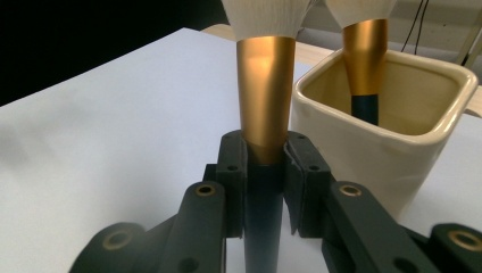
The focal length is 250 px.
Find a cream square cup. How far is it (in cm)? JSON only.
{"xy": [380, 156], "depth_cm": 12.1}
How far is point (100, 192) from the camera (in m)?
0.25
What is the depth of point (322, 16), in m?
1.46
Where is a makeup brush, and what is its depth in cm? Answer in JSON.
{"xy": [360, 15], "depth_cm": 14.8}
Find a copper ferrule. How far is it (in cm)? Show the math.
Pixel: (265, 52)
Opposite edges: (266, 36), (266, 163)
Size in pixels = 163 - 36 = 127 px
True size ≈ 4.2 cm
Depth = focal length × true size / size in pixels = 250 × 4.2 / 127 = 8.3 cm
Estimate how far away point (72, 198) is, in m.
0.25
